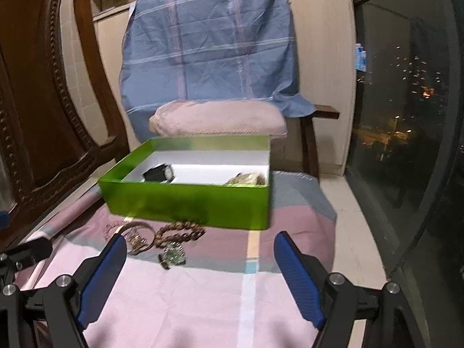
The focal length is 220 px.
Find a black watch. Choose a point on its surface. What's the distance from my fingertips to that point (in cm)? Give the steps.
Where the fingertips would meet: pixel (203, 238), depth ≈ 12.9 cm
Black watch: pixel (160, 172), depth ≈ 44.4 cm
Ahead = object depth - fingertip depth = 44.4 - 12.9 = 31.5 cm
Right of the fingertips ≈ -8.7 cm
Down from the fingertips ≈ -4.7 cm
Distance = sqrt(ahead^2 + right^2 + down^2) = sqrt(31.5^2 + (-8.7)^2 + (-4.7)^2) = 33.0 cm
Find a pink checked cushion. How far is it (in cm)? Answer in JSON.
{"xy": [205, 301], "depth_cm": 21.0}
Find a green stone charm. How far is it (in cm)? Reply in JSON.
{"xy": [174, 254], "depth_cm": 27.0}
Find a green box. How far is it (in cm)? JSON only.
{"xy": [184, 202], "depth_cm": 30.6}
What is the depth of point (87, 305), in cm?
6.4
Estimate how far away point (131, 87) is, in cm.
105.7
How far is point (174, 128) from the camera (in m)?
0.560
